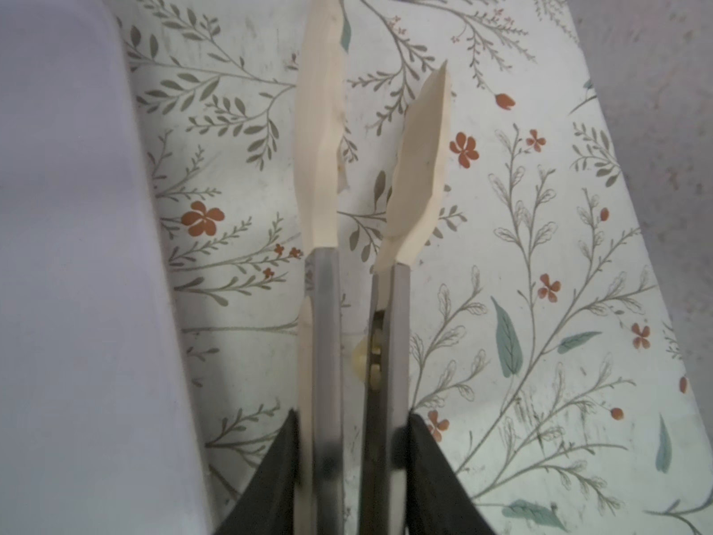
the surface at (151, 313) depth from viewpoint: 11.0 centimeters
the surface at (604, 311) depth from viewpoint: 16.0 centimeters
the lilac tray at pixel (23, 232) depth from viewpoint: 10.3 centimeters
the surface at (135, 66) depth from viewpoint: 12.0 centimeters
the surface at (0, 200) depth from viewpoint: 10.3 centimeters
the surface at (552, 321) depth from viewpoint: 15.2 centimeters
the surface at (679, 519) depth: 15.5 centimeters
